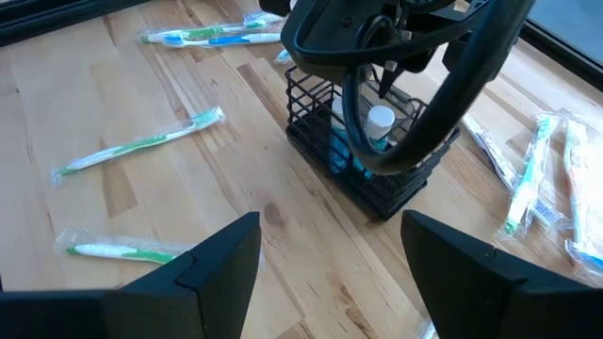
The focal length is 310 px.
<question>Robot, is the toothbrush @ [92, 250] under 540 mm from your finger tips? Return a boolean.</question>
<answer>true</answer>
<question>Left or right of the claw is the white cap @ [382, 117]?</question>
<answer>right</answer>
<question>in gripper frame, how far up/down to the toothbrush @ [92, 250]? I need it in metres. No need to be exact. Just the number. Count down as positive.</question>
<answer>0.12</answer>
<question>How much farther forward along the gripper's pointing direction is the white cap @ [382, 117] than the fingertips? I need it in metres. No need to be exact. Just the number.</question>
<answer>0.16</answer>
